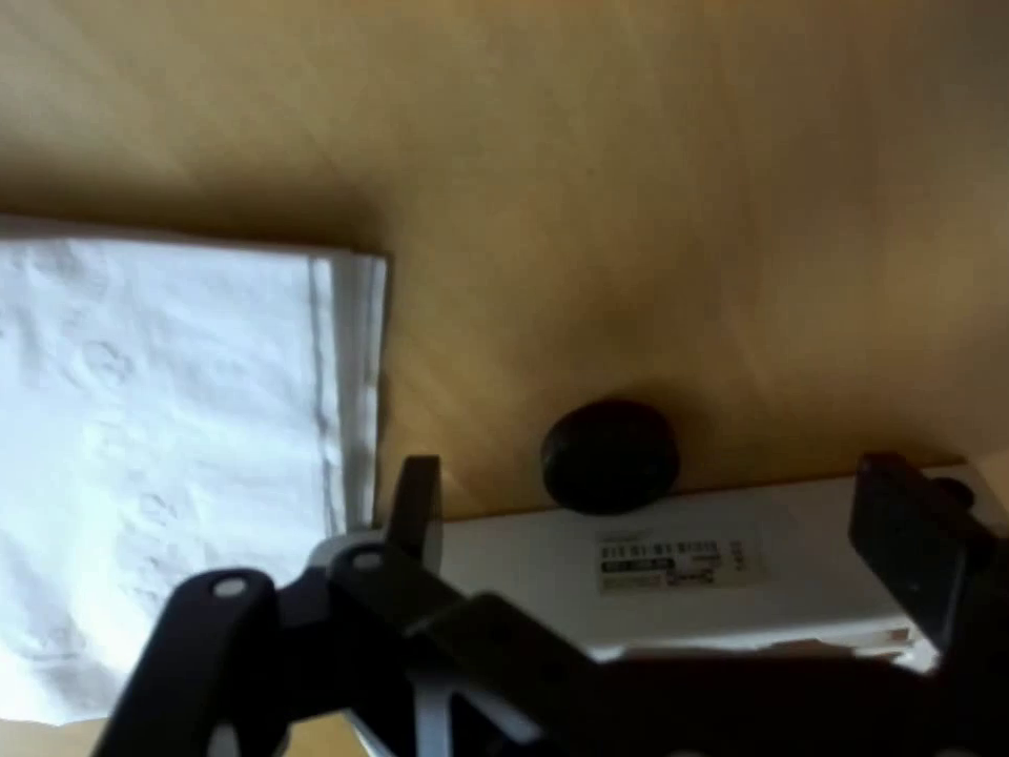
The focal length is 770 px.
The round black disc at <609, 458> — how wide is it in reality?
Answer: The estimated width of the round black disc at <609, 458> is 0.030 m.
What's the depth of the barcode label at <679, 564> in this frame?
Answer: The range from the camera to the barcode label at <679, 564> is 0.175 m.
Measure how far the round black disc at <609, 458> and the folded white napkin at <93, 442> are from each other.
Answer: Straight-line distance, the round black disc at <609, 458> to the folded white napkin at <93, 442>: 0.108 m.
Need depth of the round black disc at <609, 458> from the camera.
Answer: The round black disc at <609, 458> is at a depth of 0.166 m.
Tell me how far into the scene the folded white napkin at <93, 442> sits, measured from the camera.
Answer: The picture puts the folded white napkin at <93, 442> at a depth of 0.161 m.
